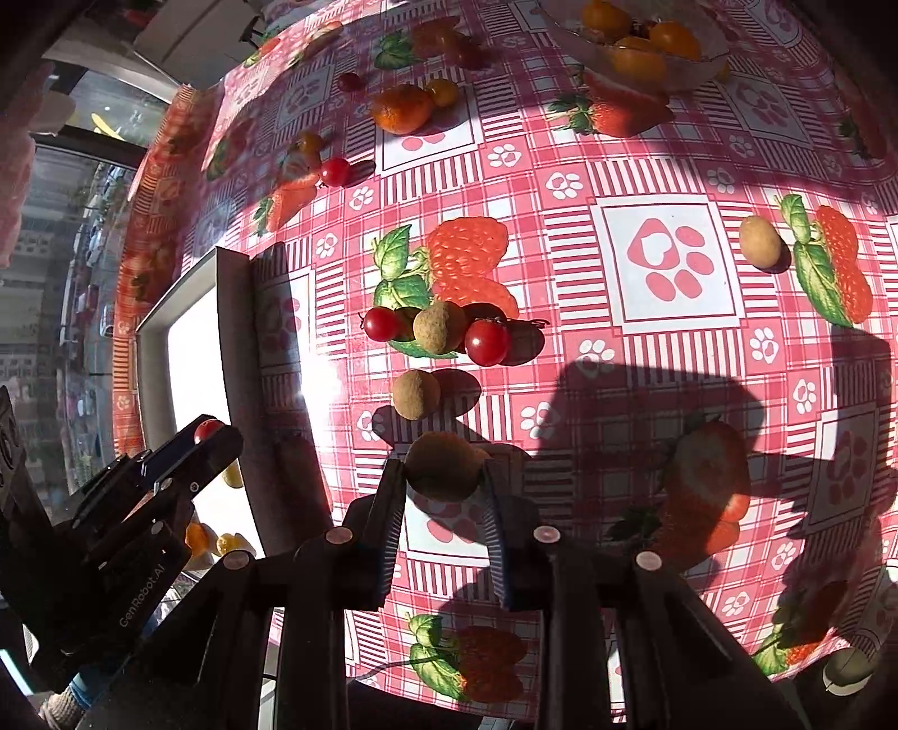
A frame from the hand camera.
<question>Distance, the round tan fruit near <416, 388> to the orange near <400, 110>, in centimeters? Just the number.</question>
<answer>17.0</answer>
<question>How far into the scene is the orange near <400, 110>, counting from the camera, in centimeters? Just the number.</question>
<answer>16.2</answer>
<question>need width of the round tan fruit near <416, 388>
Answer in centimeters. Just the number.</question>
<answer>2.4</answer>
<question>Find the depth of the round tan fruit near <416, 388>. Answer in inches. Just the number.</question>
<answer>6.6</answer>
